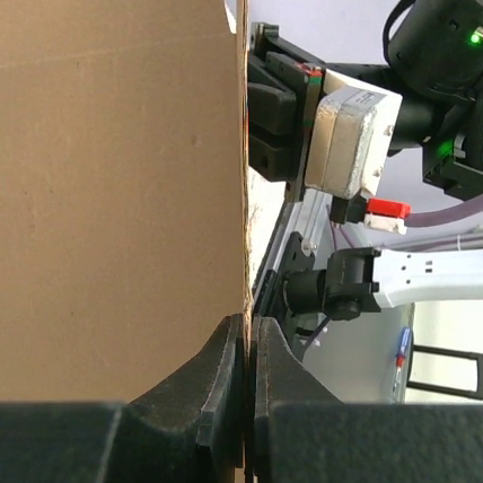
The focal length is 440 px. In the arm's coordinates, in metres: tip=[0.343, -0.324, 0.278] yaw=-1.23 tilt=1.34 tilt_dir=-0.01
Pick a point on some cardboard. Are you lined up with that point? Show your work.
Cardboard: at (76, 214)
Going straight down, the gripper lands at: (127, 340)
Error right in the picture ~ -0.024 m
Error up in the picture ~ 0.051 m
Picture right, in the arm's axes = (cos(yaw), sin(yaw)) = (cos(-1.23), sin(-1.23)) = (0.334, -0.942)
Picture up, in the arm's axes = (-sin(yaw), cos(yaw)) = (0.942, 0.334)
Move = error right * picture right + error up * picture up = -0.024 * (0.334, -0.942) + 0.051 * (0.942, 0.334) = (0.040, 0.040) m
New position = tip + move = (0.343, -0.324) + (0.040, 0.040) = (0.383, -0.284) m
Distance to move = sqrt(0.040**2 + 0.040**2) = 0.057 m
Lined up (within 0.02 m)? 0.057 >= 0.02, so no
